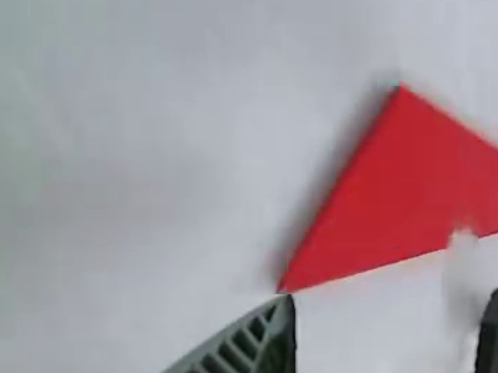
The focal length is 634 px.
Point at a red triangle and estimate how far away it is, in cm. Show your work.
Pixel: (423, 197)
Edge pixels: (386, 94), (432, 252)
Size in pixels = sqrt((432 - 386)^2 + (252 - 94)^2) = 165 px
Physical size ≈ 4.7 cm
Distance = focal length * physical size / size in pixels = 634 * 4.7 / 165 = 18.1 cm
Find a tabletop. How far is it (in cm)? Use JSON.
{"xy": [94, 36], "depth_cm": 17.3}
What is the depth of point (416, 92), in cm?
17.9
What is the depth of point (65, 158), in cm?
17.6
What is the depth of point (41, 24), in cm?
17.1
